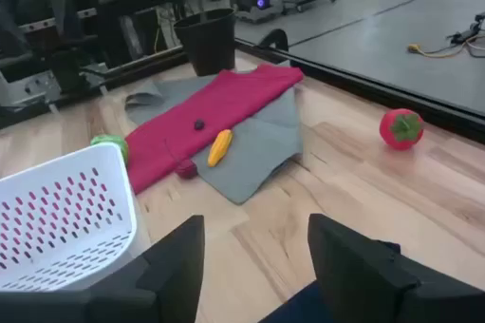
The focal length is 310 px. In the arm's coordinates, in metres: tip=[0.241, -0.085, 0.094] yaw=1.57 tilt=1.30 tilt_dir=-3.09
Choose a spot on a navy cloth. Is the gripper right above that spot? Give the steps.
Navy cloth: pixel (299, 322)
Where the gripper would land: below the picture
Offset right in the picture ≈ 0.015 m
Offset up in the picture ≈ 0.021 m
Picture right, in the arm's axes = (cos(yaw), sin(yaw)) = (cos(1.57), sin(1.57)) = (0.001, 1.000)
Picture up, in the arm's axes = (-sin(yaw), cos(yaw)) = (-1.000, 0.001)
Move = offset right × picture right + offset up × picture up = 0.015 × (0.001, 1.000) + 0.021 × (-1.000, 0.001) = (-0.021, 0.015) m
Goal = tip + move = (0.241, -0.085) + (-0.021, 0.015) = (0.220, -0.070) m
Distance to move = √((-0.021)² + 0.015²) = 0.026 m
Lined up (within 0.02 m)? 0.026 ≥ 0.02, so no
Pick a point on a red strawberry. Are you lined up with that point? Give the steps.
Red strawberry: pixel (401, 128)
Where the gripper would land: below the picture
Offset right in the picture ≈ 0.142 m
Offset up in the picture ≈ 0.185 m
Picture right, in the arm's axes = (cos(yaw), sin(yaw)) = (cos(1.57), sin(1.57)) = (0.001, 1.000)
Picture up, in the arm's axes = (-sin(yaw), cos(yaw)) = (-1.000, 0.001)
Move = offset right × picture right + offset up × picture up = 0.142 × (0.001, 1.000) + 0.185 × (-1.000, 0.001) = (-0.185, 0.142) m
Goal = tip + move = (0.241, -0.085) + (-0.185, 0.142) = (0.056, 0.057) m
Distance to move = √((-0.185)² + 0.142²) = 0.233 m
Lined up (within 0.02 m)? 0.233 ≥ 0.02, so no
